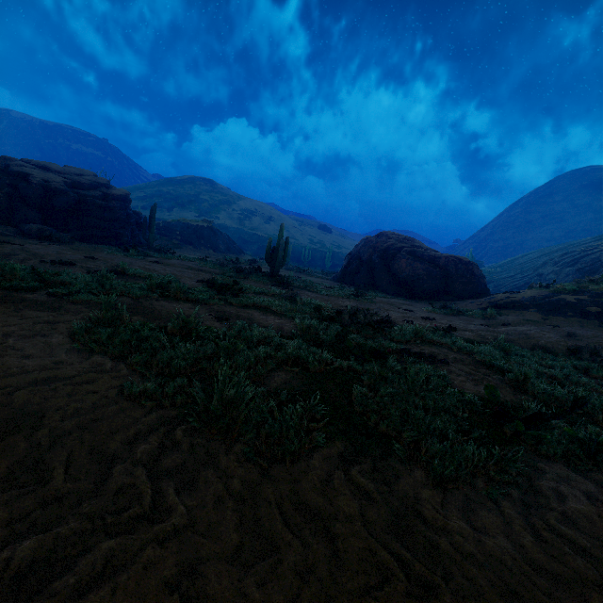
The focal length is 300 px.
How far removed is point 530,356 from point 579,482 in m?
6.08

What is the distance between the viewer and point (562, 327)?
40.0ft

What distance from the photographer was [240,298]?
28.3ft

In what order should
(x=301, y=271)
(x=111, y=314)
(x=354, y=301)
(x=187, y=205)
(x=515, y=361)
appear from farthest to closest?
(x=187, y=205)
(x=301, y=271)
(x=354, y=301)
(x=515, y=361)
(x=111, y=314)

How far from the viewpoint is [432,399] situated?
375 cm

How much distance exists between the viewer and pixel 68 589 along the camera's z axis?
1236mm

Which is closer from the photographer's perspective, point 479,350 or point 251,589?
point 251,589

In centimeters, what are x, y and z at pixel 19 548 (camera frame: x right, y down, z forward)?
(-125, 109, 133)

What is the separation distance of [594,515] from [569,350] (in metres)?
7.99

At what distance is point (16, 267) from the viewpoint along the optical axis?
20.3ft

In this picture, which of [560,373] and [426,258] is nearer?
[560,373]

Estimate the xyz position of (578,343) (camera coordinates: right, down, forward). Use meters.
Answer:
(8.99, 1.36, 9.80)

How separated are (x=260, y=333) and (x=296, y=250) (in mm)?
60004

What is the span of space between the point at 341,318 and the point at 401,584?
19.9 feet

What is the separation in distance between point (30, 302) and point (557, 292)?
2042 centimetres

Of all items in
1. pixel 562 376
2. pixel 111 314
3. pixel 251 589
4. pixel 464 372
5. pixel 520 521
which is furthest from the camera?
pixel 562 376

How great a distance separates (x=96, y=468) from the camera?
1.90m

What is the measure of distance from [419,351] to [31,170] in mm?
24519

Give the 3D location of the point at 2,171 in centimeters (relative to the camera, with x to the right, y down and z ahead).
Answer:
(-1753, -759, 1767)

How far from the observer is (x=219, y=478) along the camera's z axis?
1.99 m

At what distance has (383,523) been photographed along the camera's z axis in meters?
1.87

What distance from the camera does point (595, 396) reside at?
485 centimetres

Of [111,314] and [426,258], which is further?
[426,258]
